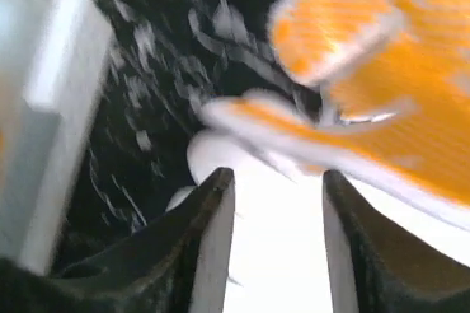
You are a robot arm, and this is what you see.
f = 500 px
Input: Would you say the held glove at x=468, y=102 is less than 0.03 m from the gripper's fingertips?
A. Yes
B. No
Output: B
